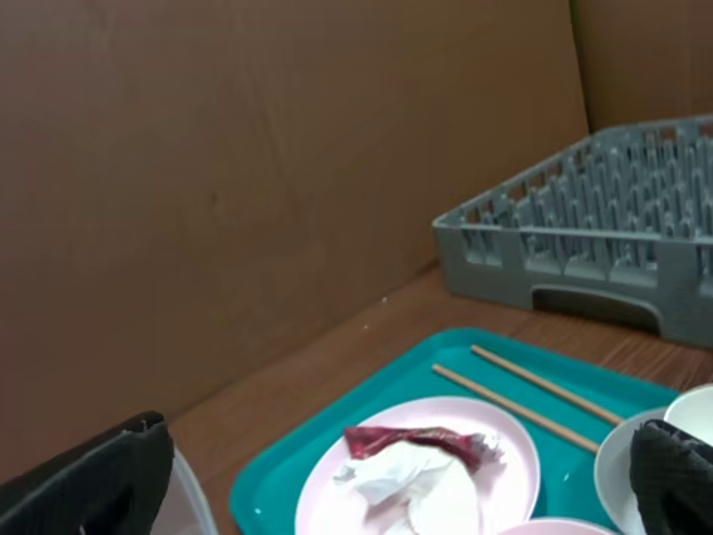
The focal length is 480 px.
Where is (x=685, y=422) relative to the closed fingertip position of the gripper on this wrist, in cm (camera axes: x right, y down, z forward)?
(16.9, 5.0, 14.8)

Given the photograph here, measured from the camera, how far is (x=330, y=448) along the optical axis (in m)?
0.42

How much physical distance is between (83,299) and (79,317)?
21 mm

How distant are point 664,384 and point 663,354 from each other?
4.6 cm

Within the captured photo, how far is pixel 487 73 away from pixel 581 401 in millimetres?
604

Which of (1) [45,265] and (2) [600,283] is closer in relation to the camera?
(2) [600,283]

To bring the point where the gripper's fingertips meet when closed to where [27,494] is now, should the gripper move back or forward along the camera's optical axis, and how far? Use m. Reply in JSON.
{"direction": "back", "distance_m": 0.029}

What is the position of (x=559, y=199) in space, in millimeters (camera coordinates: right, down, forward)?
(317, -106, 727)

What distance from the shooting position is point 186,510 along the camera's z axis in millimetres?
394

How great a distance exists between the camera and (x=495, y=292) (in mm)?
608

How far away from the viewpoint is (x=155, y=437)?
94 mm

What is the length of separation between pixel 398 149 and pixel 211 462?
489 millimetres

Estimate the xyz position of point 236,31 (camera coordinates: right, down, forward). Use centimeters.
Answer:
(-14.3, -28.4, 59.7)

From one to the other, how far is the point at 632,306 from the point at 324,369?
1.174ft

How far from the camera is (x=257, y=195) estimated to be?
0.64 m

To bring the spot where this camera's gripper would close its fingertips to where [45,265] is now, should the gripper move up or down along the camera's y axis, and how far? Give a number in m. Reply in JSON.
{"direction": "up", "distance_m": 0.036}

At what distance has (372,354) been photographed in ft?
1.98

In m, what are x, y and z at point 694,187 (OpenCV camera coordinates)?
(0.420, -0.099, 0.558)

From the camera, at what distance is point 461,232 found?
0.62 m

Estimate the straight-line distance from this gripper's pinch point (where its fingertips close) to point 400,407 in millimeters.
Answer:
359

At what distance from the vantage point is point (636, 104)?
89.3 cm

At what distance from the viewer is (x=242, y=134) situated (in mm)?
617

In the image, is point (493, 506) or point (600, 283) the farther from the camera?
point (600, 283)

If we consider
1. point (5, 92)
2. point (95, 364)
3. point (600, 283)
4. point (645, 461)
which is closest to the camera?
point (645, 461)

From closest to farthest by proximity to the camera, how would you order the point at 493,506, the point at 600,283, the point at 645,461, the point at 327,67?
1. the point at 645,461
2. the point at 493,506
3. the point at 600,283
4. the point at 327,67

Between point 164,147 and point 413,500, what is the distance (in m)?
0.47

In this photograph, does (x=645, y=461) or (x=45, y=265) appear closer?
(x=645, y=461)
